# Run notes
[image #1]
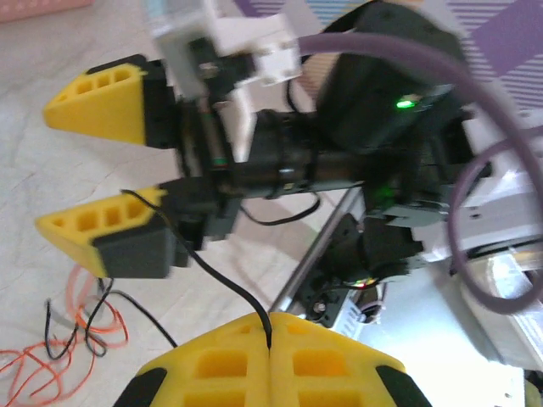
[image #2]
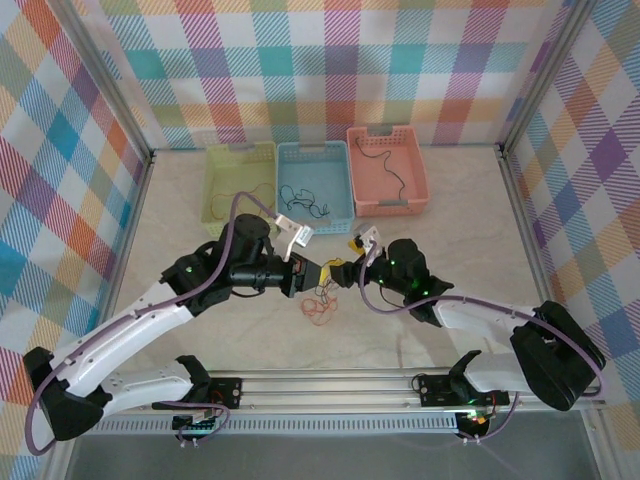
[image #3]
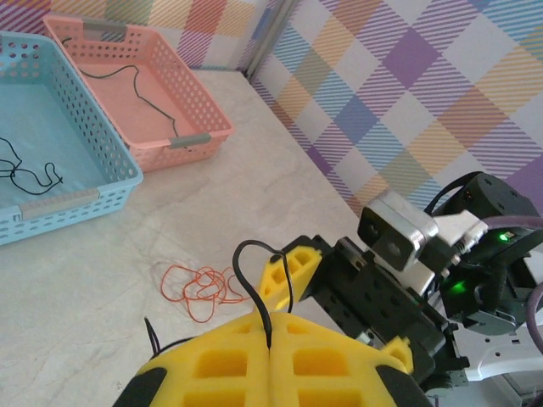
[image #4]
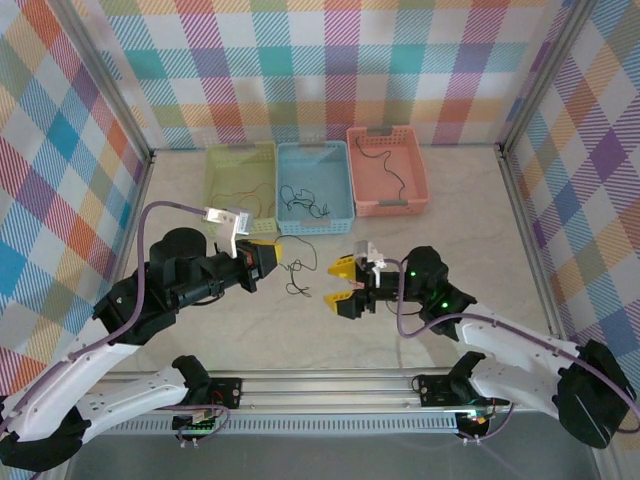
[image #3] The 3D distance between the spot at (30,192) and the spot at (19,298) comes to 0.143 metres.
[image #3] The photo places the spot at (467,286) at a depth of 0.302 metres.
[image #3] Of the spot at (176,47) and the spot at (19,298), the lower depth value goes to the spot at (19,298).
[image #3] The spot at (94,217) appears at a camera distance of 0.453 metres.
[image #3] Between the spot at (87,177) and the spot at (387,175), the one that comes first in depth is the spot at (87,177).
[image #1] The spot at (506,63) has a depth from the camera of 0.530 metres.
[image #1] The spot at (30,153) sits 0.320 metres from the camera.
